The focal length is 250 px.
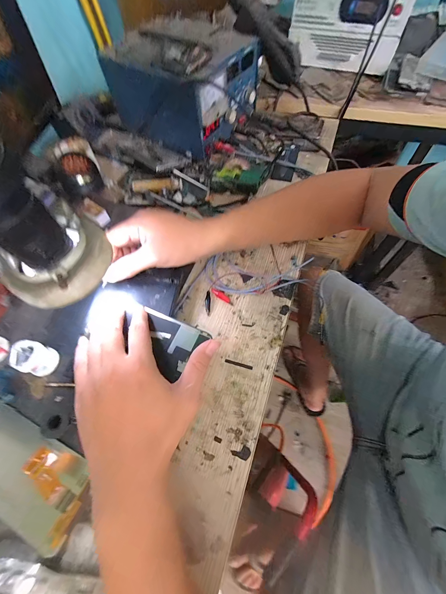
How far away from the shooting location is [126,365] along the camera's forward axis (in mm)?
239

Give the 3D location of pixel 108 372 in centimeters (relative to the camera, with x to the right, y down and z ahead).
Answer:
(-10.9, 7.1, 24.0)

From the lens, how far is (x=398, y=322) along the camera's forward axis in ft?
1.807

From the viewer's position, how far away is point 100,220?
16.15 inches

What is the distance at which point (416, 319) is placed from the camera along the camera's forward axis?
3.734 ft

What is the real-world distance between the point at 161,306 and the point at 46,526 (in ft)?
0.781

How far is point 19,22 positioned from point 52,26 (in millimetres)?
279

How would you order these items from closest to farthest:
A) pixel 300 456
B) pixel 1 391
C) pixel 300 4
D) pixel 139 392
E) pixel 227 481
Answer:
pixel 139 392
pixel 227 481
pixel 1 391
pixel 300 4
pixel 300 456

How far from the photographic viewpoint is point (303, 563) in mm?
412

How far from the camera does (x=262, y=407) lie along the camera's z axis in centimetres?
30.3

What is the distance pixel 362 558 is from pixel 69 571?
0.424m

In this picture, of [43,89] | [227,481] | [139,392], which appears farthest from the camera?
[43,89]

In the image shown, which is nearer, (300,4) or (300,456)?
(300,4)

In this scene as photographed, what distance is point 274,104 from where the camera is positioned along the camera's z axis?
62.7cm

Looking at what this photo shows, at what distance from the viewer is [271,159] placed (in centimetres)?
47.9

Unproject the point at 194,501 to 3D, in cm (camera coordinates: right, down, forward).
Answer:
(-3.0, 21.7, 26.9)

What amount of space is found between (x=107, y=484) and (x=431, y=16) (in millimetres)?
1201

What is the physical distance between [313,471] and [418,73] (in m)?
1.147

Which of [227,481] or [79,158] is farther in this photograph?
[79,158]

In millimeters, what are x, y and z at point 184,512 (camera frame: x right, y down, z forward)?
(-40, 225, 264)

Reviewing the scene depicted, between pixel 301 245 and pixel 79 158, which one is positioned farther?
pixel 79 158

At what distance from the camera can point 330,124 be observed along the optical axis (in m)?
0.530

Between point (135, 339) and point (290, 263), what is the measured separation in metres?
0.249
